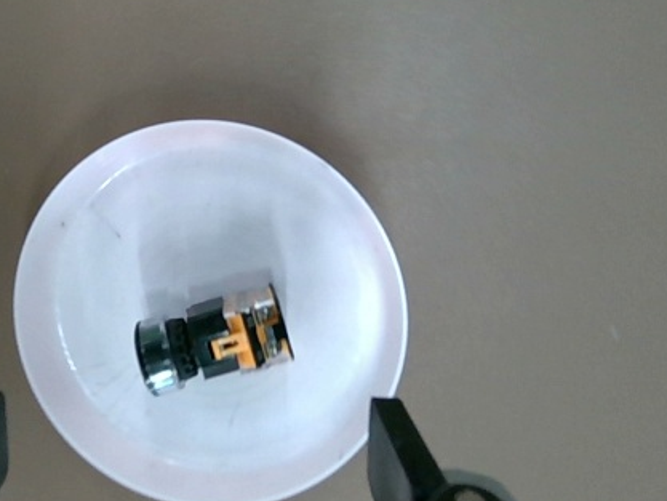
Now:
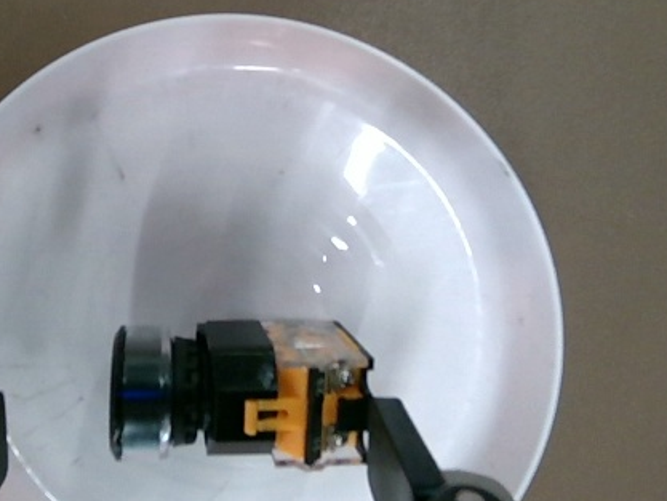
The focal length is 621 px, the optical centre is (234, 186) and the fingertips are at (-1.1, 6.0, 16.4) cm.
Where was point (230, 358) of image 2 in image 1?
[197, 321]
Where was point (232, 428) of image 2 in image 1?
[209, 359]
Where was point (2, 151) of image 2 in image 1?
[47, 243]
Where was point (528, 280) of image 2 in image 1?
[369, 225]
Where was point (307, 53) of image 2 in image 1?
[197, 134]
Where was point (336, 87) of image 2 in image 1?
[221, 146]
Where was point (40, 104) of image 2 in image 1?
[60, 210]
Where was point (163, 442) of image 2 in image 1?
[175, 379]
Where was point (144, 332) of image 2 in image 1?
[150, 321]
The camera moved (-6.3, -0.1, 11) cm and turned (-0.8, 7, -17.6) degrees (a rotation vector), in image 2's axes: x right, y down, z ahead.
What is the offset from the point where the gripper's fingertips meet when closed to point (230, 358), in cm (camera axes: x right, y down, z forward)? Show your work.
Same point in image 1: (197, 321)
Lens distortion: small
With the camera's turn undone = (197, 321) rotated by (0.8, -7, 17.6) degrees = (83, 285)
Disparity in x = 83 - 230 = -147 px
Pixels from centre = 83 - 234 = -151 px
Depth = (focal length × move right - pixels from centre × move ahead) / disparity = (621 × (-6.3) - (-151) × 11) / (-147) = (-3912.3 - (-1661)) / (-147) = -2251.3 / (-147) = 15.3 cm
Right of the camera = (x - centre x) × depth / focal length = (230 - 234) × 15.3 / 621 = -0.1 cm
Down from the camera = (y - centre y) × depth / focal length = (358 - 186) × 15.3 / 621 = 4.2 cm
From the fingertips = (right, down, depth) - fingertips = (-0.1, 4.2, 15.3) - (-1.1, 6.0, 16.4) = (1.0, -1.8, -1.1) cm
Is that point where the fingertips would close? no
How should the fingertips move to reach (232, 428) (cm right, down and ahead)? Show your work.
Same point in image 1: (209, 359)
Lens distortion: small
With the camera's turn undone = (209, 359) rotated by (0.8, -7, 17.6) degrees = (83, 325)
Disparity in x = 83 - 232 = -149 px
Pixels from centre = 83 - 234 = -151 px
Depth = (focal length × move right - pixels from centre × move ahead) / disparity = (621 × (-6.3) - (-151) × 11) / (-149) = (-3912.3 - (-1661)) / (-149) = -2251.3 / (-149) = 15.1 cm
Right of the camera = (x - centre x) × depth / focal length = (232 - 234) × 15.1 / 621 = 0.0 cm
Down from the camera = (y - centre y) × depth / focal length = (428 - 186) × 15.1 / 621 = 5.9 cm
From the fingertips = (right, down, depth) - fingertips = (0.0, 5.9, 15.1) - (-1.1, 6.0, 16.4) = (1.1, -0.1, -1.3) cm
Is that point where the fingertips would close? yes
